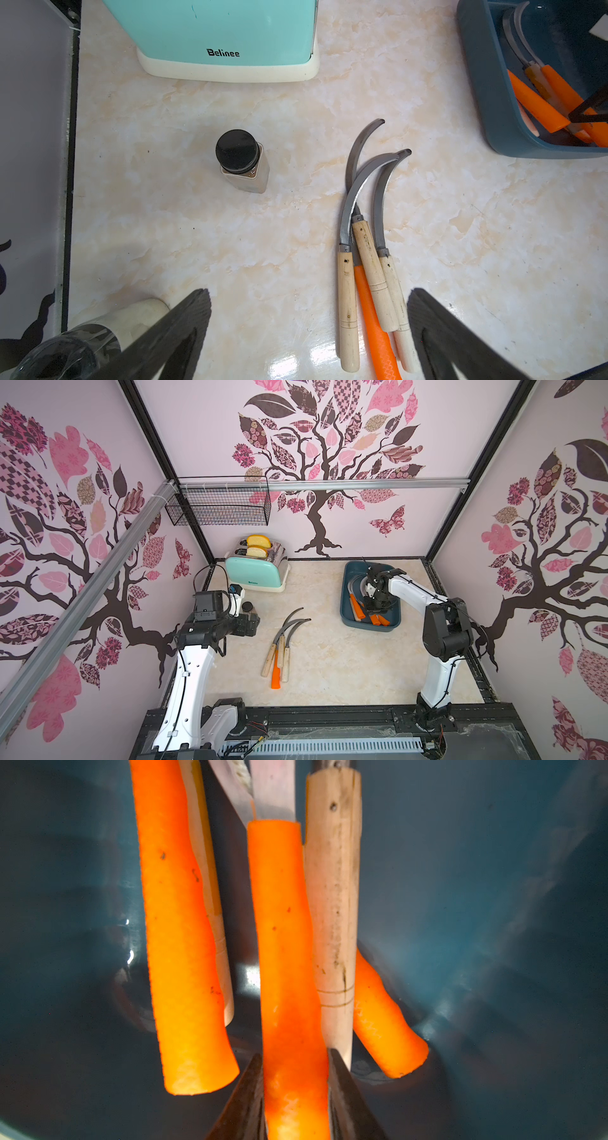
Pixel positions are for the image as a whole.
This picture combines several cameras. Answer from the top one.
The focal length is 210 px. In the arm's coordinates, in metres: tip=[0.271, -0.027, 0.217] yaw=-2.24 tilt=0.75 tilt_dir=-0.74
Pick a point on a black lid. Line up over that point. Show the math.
Black lid: at (241, 160)
Where the gripper would land: (297, 265)
Gap right in the image: about -0.059 m
Gap up in the image: about 0.102 m
Image right, in the arm's axes = (cos(yaw), sin(yaw)) = (cos(-2.24), sin(-2.24)) = (-0.620, -0.784)
Image up, in the arm's axes = (-sin(yaw), cos(yaw)) = (0.784, -0.620)
Move = gap right * image right + gap up * image up = -0.059 * (-0.620, -0.784) + 0.102 * (0.784, -0.620) = (0.117, -0.017) m
New position = tip + move = (0.271, -0.027) + (0.117, -0.017) = (0.388, -0.044) m
Length of the move = sqrt(0.117^2 + (-0.017)^2) = 0.118 m
Lined up before the move (within 0.02 m)? 0.118 >= 0.02, so no
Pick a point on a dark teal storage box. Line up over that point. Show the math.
Dark teal storage box: at (484, 99)
Where the gripper would land: (297, 265)
Gap right in the image: about 0.306 m
Gap up in the image: about 0.240 m
Image right, in the arm's axes = (cos(yaw), sin(yaw)) = (cos(-2.24), sin(-2.24)) = (-0.620, -0.784)
Image up, in the arm's axes = (-sin(yaw), cos(yaw)) = (0.784, -0.620)
Move = gap right * image right + gap up * image up = 0.306 * (-0.620, -0.784) + 0.240 * (0.784, -0.620) = (-0.002, -0.389) m
New position = tip + move = (0.271, -0.027) + (-0.002, -0.389) = (0.269, -0.416) m
Length of the move = sqrt((-0.002)^2 + (-0.389)^2) = 0.389 m
Lined up before the move (within 0.02 m)? 0.389 >= 0.02, so no
